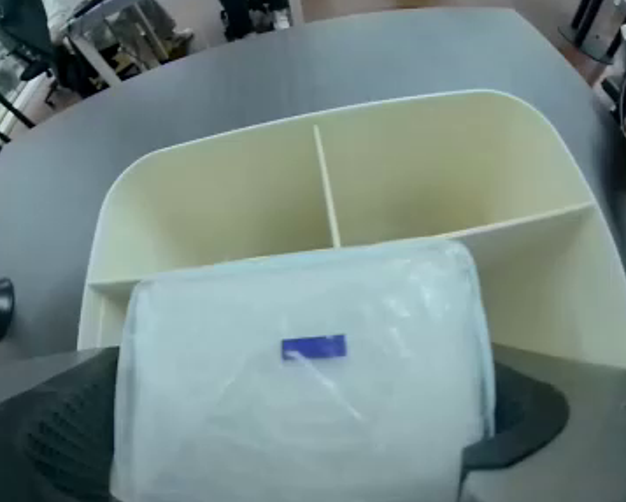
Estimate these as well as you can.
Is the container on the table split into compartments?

Yes, it has dividers that split it into compartments.

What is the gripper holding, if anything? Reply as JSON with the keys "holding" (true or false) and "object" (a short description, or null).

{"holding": true, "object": "a whitish plastic-wrapped pack with a small blue-purple label"}

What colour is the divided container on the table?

The divided container is cream.

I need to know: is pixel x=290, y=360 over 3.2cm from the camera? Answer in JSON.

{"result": true}

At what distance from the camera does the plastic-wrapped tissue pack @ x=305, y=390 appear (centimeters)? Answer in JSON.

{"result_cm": 6.6}

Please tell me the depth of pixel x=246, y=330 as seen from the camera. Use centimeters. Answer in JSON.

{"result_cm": 7.2}

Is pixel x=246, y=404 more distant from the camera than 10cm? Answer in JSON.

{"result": false}

